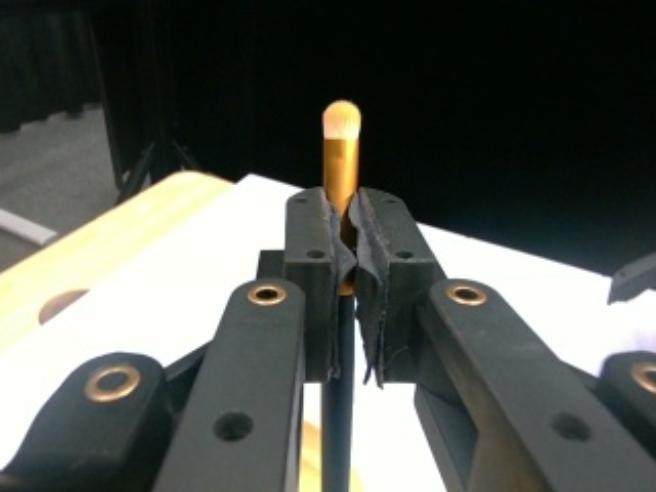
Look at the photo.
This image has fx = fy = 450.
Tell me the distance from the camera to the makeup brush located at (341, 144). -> About 0.107 metres
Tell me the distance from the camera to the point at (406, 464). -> About 0.254 metres
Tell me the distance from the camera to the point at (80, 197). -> About 1.599 metres
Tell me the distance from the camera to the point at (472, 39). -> About 0.771 metres
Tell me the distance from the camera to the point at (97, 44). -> About 1.195 metres
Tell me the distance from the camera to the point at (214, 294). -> About 0.349 metres
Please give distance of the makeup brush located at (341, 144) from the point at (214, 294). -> About 0.266 metres
